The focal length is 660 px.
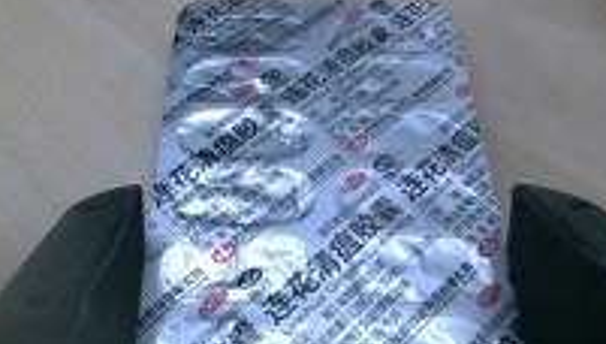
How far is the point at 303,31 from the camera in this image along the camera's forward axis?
12.5 cm

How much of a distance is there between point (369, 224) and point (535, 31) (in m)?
0.078

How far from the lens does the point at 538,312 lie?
86 mm

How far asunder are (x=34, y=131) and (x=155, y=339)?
0.067 meters

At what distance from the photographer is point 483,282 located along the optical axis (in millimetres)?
92

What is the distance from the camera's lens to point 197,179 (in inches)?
3.88

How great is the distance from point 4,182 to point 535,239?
9.8cm

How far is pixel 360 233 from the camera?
3.71 inches

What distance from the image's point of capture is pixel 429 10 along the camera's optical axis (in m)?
0.133

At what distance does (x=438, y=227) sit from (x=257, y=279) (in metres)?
0.027

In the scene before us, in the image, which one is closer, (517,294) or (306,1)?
(517,294)

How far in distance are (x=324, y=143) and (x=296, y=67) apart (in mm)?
21

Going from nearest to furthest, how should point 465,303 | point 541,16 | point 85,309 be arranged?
point 85,309
point 465,303
point 541,16

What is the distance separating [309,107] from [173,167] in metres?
0.025

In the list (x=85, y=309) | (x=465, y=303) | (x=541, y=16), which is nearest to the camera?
(x=85, y=309)

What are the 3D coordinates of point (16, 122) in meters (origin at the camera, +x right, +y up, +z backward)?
(-0.060, 0.010, -0.135)

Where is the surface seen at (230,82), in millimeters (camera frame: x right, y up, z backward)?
(-13, 15, -114)

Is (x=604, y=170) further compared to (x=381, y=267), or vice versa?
(x=604, y=170)

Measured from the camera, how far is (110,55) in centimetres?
14.5

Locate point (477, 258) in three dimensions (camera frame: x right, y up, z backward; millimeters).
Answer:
(25, -12, -94)

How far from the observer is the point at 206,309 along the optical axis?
0.290 feet

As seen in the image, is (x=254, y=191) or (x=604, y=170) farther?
(x=604, y=170)

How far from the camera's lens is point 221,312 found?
3.47 inches
